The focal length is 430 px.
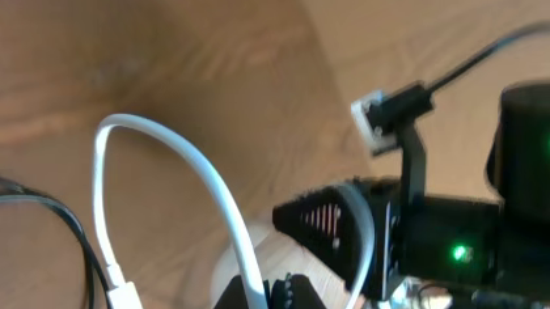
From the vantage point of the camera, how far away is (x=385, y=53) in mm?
815

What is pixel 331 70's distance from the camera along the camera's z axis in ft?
2.892

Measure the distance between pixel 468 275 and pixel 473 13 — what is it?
60.2cm

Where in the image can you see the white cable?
(202, 161)

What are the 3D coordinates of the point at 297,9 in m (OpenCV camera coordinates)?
(0.045, -0.283, 0.828)

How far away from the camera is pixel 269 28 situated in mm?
724

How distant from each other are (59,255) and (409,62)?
2.207 feet

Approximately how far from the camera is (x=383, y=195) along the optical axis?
0.273 meters

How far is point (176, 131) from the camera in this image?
49.6cm

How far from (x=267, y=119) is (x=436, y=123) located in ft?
1.179

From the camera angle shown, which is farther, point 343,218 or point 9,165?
point 9,165

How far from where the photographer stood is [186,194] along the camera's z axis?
486 mm

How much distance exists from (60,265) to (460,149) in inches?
27.88

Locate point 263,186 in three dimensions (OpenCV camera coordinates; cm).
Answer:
(-1.6, 4.5, 60.3)

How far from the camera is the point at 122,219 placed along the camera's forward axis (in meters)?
0.412

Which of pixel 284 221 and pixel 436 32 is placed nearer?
pixel 284 221

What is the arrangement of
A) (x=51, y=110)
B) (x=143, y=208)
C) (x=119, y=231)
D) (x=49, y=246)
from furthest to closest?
(x=143, y=208), (x=119, y=231), (x=51, y=110), (x=49, y=246)

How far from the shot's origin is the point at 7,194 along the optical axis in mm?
335
